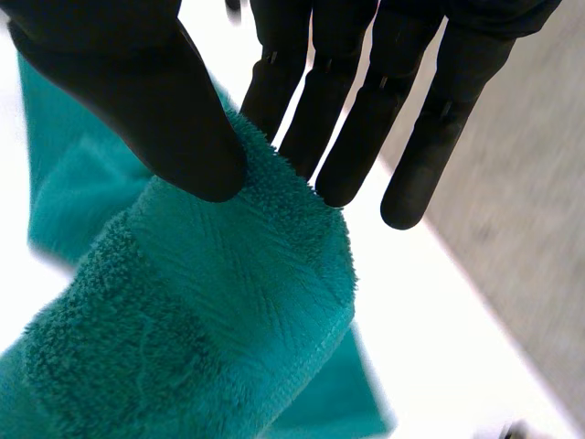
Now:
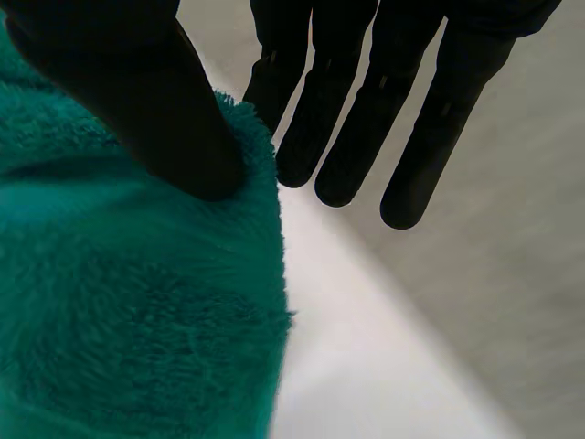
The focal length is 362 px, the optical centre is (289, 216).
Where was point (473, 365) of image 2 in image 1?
[526, 349]
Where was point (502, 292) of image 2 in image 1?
[558, 296]
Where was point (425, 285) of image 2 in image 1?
[493, 283]
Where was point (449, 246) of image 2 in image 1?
[517, 255]
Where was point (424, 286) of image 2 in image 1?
[492, 284]
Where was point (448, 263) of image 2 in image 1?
[514, 268]
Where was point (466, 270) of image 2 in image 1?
[530, 275]
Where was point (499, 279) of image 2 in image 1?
[557, 286]
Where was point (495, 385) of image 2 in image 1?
[543, 367]
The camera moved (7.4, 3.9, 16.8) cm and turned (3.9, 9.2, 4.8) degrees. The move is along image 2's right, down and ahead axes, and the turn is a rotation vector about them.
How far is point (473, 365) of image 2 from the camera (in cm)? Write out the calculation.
Same point in image 1: (526, 349)
Lens distortion: small
Without the rotation = (526, 349) rotated by (-3.9, -9.2, -4.8) degrees = (465, 348)
Parallax in y = 348 - 365 = -17 px
Pixels from centre = 348 - 216 = 132 px
Depth = (focal length × move down - pixels from centre × move ahead) / parallax = (362 × 3.9 - 132 × 16.8) / (-17) = (1411.8 - 2217.6) / (-17) = -805.8 / (-17) = 47.4 cm
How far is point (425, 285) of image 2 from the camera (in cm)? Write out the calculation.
Same point in image 1: (493, 283)
Lens distortion: small
Without the rotation = (493, 283) rotated by (-3.9, -9.2, -4.8) degrees = (430, 289)
Parallax in x = 430 - 425 = 5 px, too small to triangulate
Depth ≈ 50.1 cm
